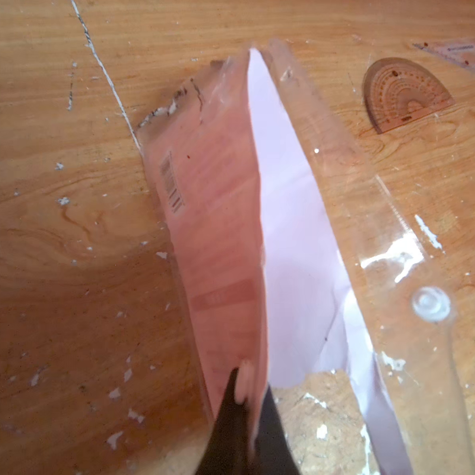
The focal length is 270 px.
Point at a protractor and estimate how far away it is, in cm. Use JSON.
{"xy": [404, 96], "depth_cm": 22.3}
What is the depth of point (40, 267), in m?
0.12
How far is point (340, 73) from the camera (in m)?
0.21
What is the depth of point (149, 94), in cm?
16.3
